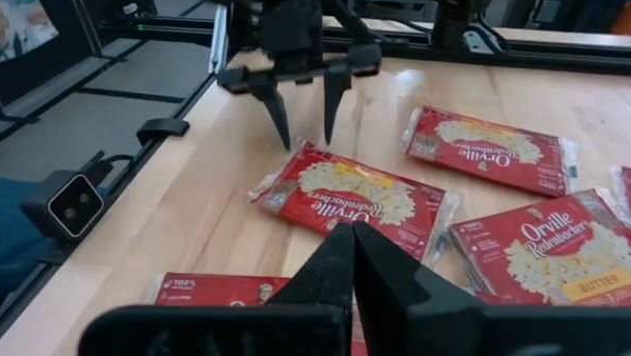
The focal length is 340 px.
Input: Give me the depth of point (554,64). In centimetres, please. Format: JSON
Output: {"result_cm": 54.3}
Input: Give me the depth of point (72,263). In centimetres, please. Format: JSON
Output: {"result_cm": 28.9}
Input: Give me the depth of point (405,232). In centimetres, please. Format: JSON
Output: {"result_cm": 29.4}
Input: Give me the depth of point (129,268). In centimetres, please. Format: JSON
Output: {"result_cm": 28.6}
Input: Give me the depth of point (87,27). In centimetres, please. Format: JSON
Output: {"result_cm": 243.6}
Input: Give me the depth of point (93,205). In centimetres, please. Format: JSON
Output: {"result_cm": 31.0}
